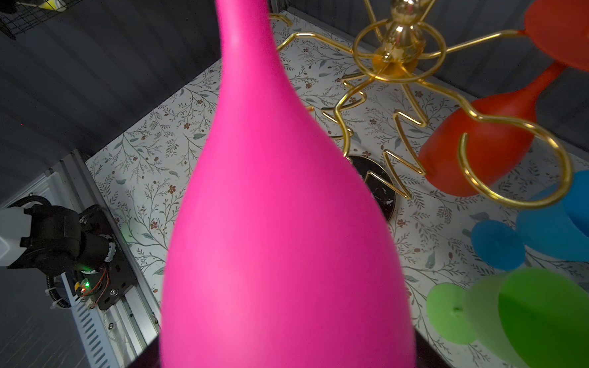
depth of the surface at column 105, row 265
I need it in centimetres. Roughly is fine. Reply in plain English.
It's about 43 cm away.
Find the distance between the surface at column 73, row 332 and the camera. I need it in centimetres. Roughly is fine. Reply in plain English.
The camera is 40 cm from the surface at column 73, row 332.
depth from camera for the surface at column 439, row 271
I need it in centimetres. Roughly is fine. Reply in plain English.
The surface at column 439, row 271 sits about 37 cm away.
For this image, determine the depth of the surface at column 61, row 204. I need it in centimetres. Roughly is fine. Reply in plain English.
51 cm or so.
